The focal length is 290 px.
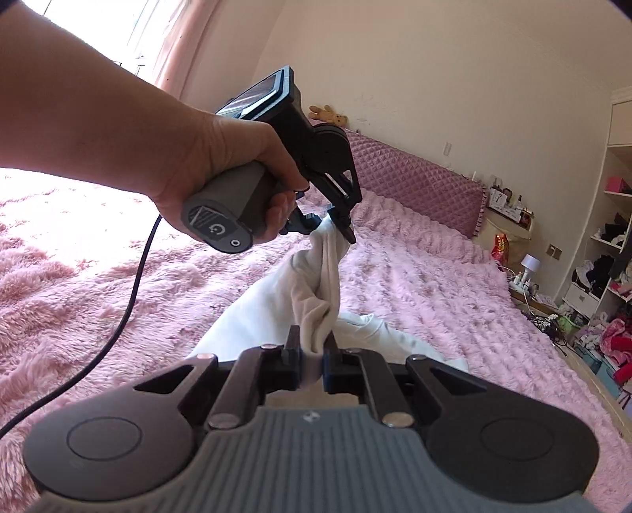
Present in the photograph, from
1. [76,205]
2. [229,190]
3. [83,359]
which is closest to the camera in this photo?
[229,190]

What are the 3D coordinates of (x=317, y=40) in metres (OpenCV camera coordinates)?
(0.041, -1.886, 1.972)

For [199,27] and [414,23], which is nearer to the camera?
[199,27]

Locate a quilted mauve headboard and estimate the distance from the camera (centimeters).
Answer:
(411, 178), 187.1 centimeters

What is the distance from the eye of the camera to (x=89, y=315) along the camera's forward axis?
246mm

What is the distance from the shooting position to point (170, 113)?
0.392 ft

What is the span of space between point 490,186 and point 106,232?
2257 millimetres

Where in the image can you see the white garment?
(277, 300)

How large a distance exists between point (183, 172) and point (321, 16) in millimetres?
2730

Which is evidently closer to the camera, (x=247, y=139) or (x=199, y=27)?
(x=247, y=139)

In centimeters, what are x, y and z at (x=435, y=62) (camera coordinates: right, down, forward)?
(96.9, -159.8, 180.5)

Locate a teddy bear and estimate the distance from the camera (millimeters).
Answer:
(328,115), 2067 millimeters

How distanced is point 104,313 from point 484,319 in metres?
0.815

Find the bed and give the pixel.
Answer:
(435, 276)

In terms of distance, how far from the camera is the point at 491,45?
159.4cm

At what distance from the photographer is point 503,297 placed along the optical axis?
99.8cm

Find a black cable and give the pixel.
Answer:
(135, 288)

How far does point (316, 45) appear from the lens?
78.27 inches

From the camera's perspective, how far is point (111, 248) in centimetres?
37.9

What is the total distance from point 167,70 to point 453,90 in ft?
6.598

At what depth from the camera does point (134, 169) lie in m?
0.121

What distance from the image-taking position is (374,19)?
5.929 feet
